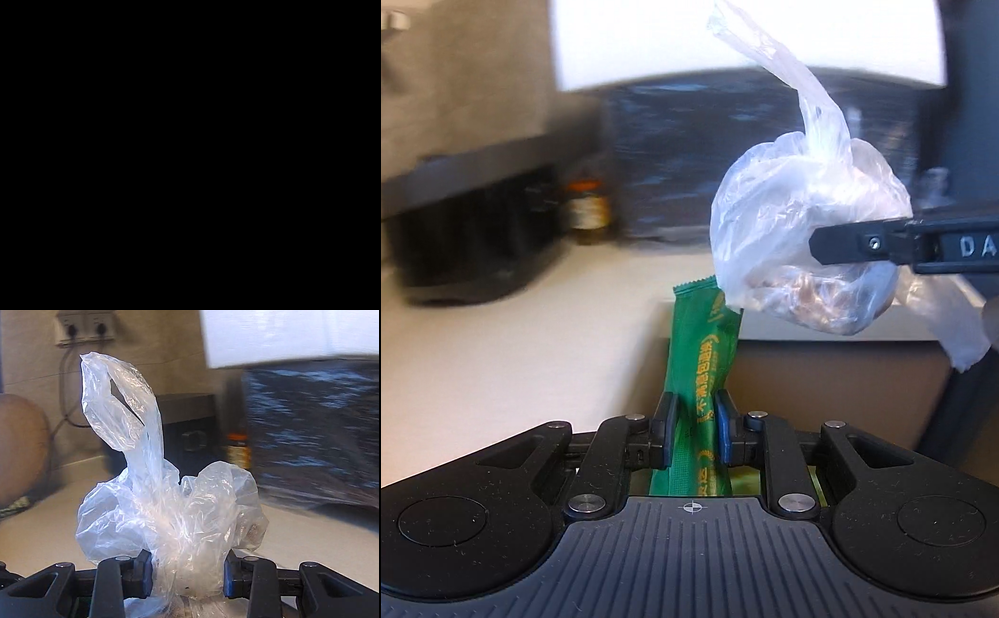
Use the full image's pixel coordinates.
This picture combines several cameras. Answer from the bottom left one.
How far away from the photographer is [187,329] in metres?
0.781

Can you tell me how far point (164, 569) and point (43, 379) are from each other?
79.2 cm

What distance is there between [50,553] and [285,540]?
0.402m

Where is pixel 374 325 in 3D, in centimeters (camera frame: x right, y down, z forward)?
(22.7, -17.7, 24.1)

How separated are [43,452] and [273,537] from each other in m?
0.570

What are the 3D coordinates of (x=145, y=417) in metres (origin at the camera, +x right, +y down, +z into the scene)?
(-0.021, -0.023, 0.129)

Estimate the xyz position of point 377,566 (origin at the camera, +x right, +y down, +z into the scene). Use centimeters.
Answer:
(26.2, 13.7, 28.6)

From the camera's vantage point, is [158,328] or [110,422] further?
[158,328]

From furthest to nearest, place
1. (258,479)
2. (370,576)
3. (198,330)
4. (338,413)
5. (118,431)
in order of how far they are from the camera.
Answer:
1. (198,330)
2. (258,479)
3. (338,413)
4. (370,576)
5. (118,431)

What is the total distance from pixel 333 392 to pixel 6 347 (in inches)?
32.65

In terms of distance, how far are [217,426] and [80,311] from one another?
0.547 meters

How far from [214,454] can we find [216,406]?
109mm

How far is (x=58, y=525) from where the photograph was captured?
0.522 metres

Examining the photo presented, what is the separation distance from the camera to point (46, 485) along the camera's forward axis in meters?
0.699

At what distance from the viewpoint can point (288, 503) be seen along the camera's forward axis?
0.469m

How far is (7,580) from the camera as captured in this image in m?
0.162

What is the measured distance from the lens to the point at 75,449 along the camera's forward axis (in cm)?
79.9

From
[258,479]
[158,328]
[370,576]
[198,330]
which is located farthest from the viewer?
[158,328]

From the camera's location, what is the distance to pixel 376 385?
274 mm

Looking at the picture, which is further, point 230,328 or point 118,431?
point 230,328

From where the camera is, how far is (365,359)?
0.900 feet

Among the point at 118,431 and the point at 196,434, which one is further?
the point at 196,434

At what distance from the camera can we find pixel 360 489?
342 millimetres
